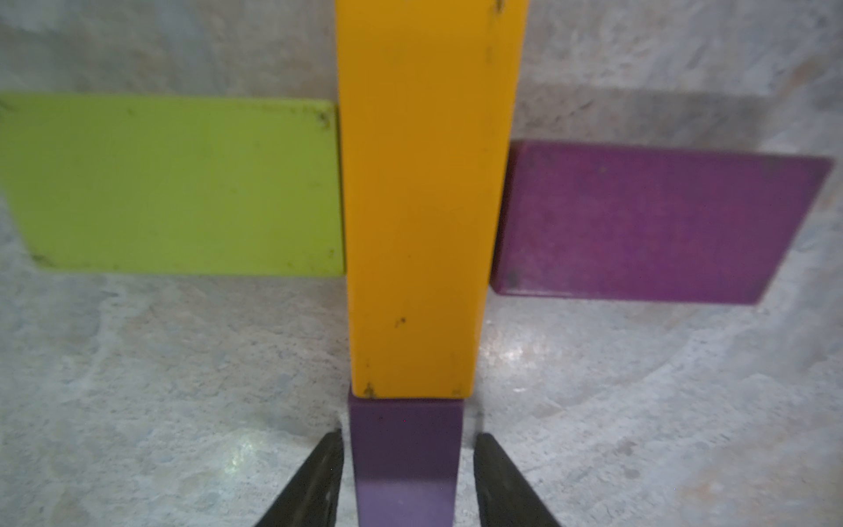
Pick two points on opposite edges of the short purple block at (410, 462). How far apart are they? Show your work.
Real size ≈ 2.8 cm
Edge pixels: (352, 458), (458, 466)
Size in the image = √((458 - 352)² + (466 - 458)²) = 106 px
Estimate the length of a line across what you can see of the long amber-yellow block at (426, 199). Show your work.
Real size ≈ 2.9 cm
Edge pixels: (343, 199), (501, 199)
Size in the image = 501 - 343 = 158 px
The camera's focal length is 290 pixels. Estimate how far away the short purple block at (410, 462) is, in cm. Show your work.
Distance from the camera = focal length · real size / size in the image = 290 · 2.8 / 106 = 7.7 cm
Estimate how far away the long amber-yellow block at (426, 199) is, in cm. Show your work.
Distance from the camera = focal length · real size / size in the image = 290 · 2.9 / 158 = 5.3 cm
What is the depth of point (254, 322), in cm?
7.8
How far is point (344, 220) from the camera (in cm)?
5.6
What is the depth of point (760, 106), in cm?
6.1
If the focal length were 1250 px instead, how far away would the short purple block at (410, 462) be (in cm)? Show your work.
Distance from the camera = focal length · real size / size in the image = 1250 · 2.8 / 106 = 33.0 cm
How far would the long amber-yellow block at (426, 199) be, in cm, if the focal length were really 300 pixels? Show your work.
Distance from the camera = focal length · real size / size in the image = 300 · 2.9 / 158 = 5.5 cm
